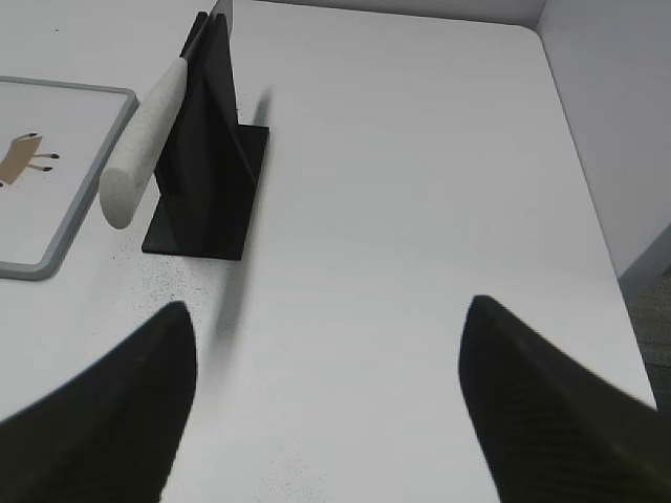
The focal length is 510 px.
### State the gripper-frame displacement from the fingertips to the knife at pixel x=142, y=147.
A. right 3.8 inches, up 0.1 inches and forward 6.6 inches
B. left 3.8 inches, up 0.1 inches and forward 6.6 inches
B

### How far are the fingers' ends from the stand at pixel x=215, y=169?
A. 12.4 inches
B. 27.0 inches
A

